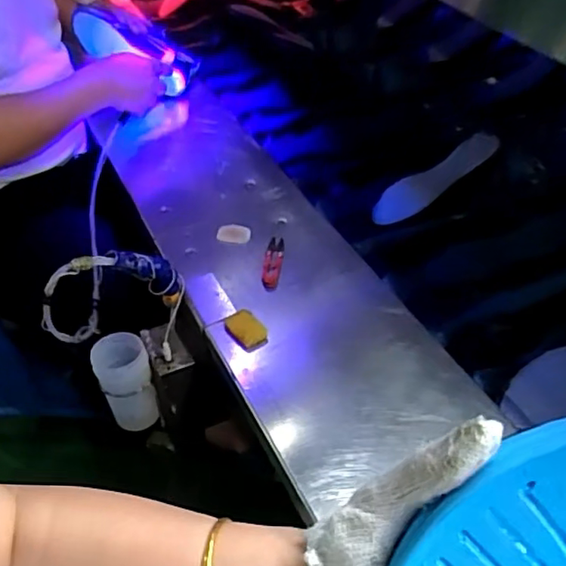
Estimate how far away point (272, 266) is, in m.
0.78
